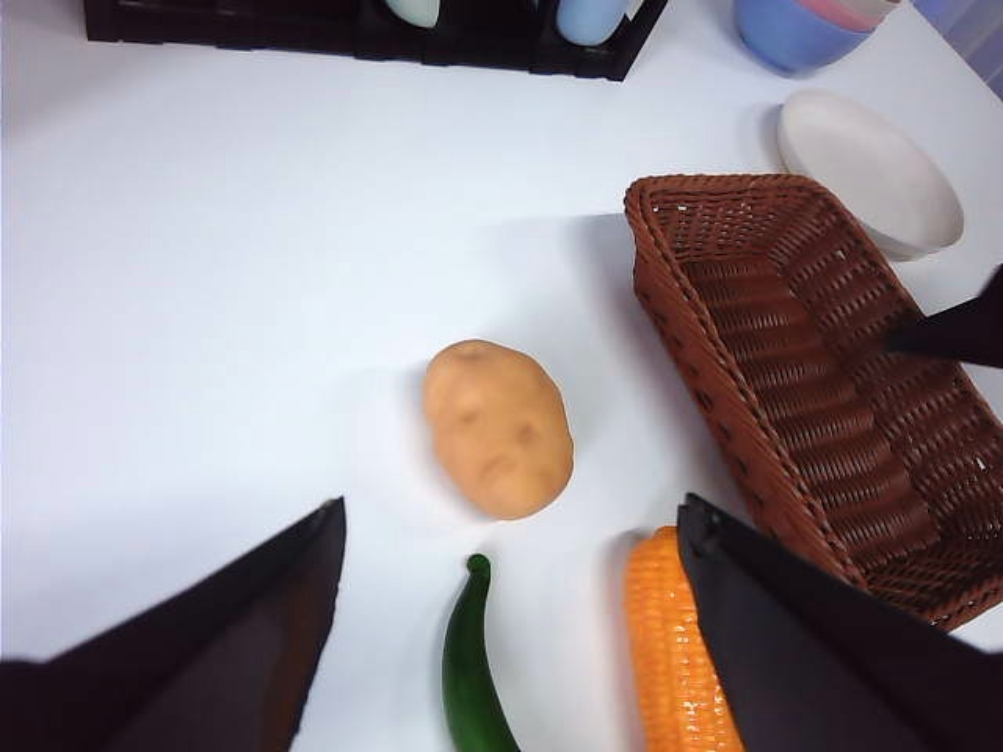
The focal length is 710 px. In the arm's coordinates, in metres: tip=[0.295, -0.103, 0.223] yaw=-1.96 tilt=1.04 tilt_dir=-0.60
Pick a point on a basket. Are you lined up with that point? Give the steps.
Basket: pixel (784, 359)
Where the gripper would land if it went straight down: (340, 733)
Offset right in the image ≈ 0.256 m
Offset up in the image ≈ 0.238 m
Image right, in the arm's axes = (cos(yaw), sin(yaw)) = (cos(-1.96), sin(-1.96)) = (-0.379, -0.925)
Image up, in the arm's axes = (-sin(yaw), cos(yaw)) = (0.925, -0.379)
Move = offset right × image right + offset up × image up = 0.256 × (-0.379, -0.925) + 0.238 × (0.925, -0.379) = (0.123, -0.327) m
Target = tip + move = (0.295, -0.103) + (0.123, -0.327) = (0.418, -0.430) m
Length of the move = √(0.123² + (-0.327)²) = 0.349 m
Lined up (within 0.02 m)? 0.349 ≥ 0.02, so no
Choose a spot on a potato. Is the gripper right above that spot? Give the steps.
Potato: pixel (497, 426)
Where the gripper would land if it went straight down: (340, 733)
Offset right in the image ≈ 0.041 m
Offset up in the image ≈ 0.112 m
Image right, in the arm's axes = (cos(yaw), sin(yaw)) = (cos(-1.96), sin(-1.96)) = (-0.379, -0.925)
Image up, in the arm's axes = (-sin(yaw), cos(yaw)) = (0.925, -0.379)
Move = offset right × image right + offset up × image up = 0.041 × (-0.379, -0.925) + 0.112 × (0.925, -0.379) = (0.088, -0.080) m
Target = tip + move = (0.295, -0.103) + (0.088, -0.080) = (0.383, -0.183) m
Length of the move = √(0.088² + (-0.080)²) = 0.119 m
Lined up (within 0.02 m)? 0.119 ≥ 0.02, so no
